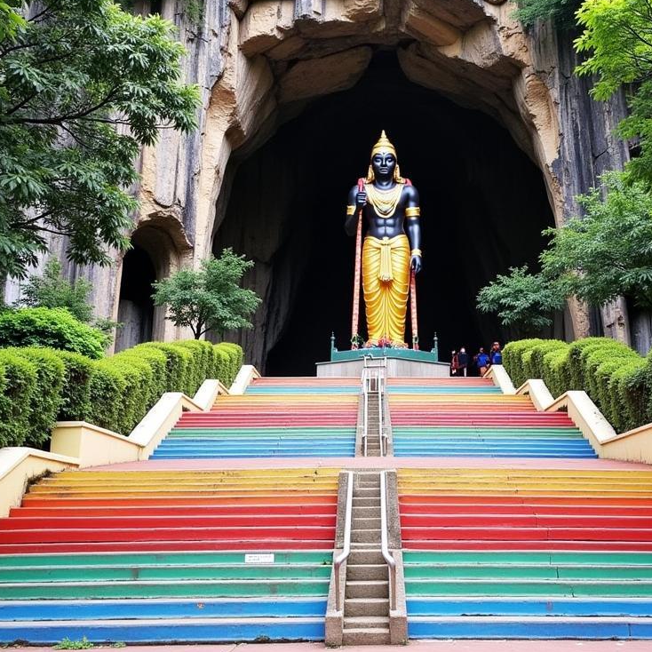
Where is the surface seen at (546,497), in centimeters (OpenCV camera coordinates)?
(205, 159, 691)

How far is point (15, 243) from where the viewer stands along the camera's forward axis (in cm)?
814

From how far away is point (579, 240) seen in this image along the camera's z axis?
13152mm

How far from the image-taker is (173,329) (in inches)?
779

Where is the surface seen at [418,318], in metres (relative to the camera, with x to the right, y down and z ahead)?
(4.07, -0.34, 32.57)

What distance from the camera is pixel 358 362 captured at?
1858 cm

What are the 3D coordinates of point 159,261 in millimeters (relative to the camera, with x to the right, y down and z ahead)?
(-4566, -1784, 20768)

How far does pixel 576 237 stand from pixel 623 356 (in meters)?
3.64

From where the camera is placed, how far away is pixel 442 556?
5850 millimetres

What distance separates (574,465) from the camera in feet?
26.7

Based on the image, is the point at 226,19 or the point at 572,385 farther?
the point at 226,19

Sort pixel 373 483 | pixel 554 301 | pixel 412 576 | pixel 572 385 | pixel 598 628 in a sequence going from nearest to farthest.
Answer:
1. pixel 598 628
2. pixel 412 576
3. pixel 373 483
4. pixel 572 385
5. pixel 554 301

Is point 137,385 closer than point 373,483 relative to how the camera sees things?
No

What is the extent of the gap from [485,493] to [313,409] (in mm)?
5403

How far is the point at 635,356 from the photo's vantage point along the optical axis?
10.5 metres

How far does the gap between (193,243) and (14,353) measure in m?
12.1

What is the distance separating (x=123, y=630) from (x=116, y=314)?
15170 mm

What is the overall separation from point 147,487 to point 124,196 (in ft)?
12.8

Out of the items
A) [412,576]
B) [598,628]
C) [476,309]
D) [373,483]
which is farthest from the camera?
[476,309]

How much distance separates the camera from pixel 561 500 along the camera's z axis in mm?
6883

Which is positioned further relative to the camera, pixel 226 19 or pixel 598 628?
pixel 226 19

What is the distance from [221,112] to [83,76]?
465 inches

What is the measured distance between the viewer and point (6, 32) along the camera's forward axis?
23.0 ft
